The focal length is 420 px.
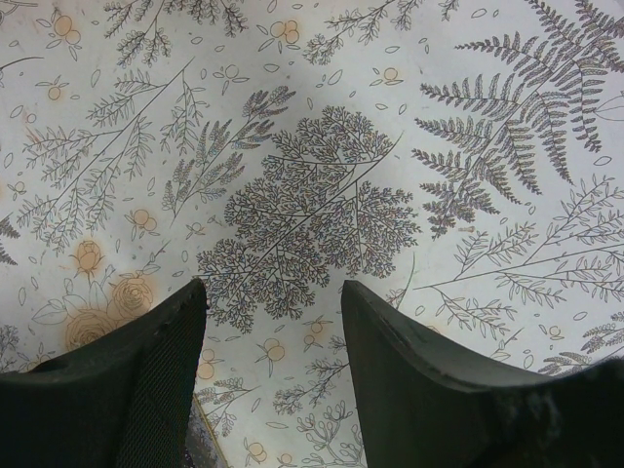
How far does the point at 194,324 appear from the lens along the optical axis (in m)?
0.13

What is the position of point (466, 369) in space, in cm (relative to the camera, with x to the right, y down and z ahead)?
(2.6, 2.3, 7.3)

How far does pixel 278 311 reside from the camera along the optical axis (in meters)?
0.26

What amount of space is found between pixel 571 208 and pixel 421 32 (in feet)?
0.44

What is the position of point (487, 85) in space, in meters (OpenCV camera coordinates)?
(0.101, -0.086, 0.252)

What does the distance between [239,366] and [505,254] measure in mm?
176

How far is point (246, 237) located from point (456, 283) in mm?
130

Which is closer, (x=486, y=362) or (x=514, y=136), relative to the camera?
(x=486, y=362)

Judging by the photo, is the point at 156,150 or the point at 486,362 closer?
the point at 486,362

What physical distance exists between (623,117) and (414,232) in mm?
132

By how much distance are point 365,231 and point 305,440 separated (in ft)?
0.45

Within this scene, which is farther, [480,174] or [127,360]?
[480,174]

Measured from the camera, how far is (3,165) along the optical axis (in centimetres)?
26.1

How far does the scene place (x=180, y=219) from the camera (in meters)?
0.26

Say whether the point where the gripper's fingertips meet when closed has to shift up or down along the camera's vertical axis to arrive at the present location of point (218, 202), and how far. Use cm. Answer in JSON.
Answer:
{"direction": "up", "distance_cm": 4.0}

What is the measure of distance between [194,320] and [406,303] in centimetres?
16.4

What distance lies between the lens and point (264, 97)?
0.837ft

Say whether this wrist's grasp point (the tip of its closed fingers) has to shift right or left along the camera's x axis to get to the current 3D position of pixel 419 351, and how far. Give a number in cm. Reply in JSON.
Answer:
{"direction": "right", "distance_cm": 3.4}

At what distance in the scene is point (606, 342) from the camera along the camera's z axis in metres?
0.26

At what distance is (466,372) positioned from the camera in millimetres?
71

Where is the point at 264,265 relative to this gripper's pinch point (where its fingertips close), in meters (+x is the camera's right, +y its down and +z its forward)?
(-0.017, 0.000, 0.113)

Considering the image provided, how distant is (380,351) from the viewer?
9.7 cm

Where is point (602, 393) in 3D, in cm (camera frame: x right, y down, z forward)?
(2.5, 1.4, 3.8)

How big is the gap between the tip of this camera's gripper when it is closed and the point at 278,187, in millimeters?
120

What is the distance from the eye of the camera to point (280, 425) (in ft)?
0.88
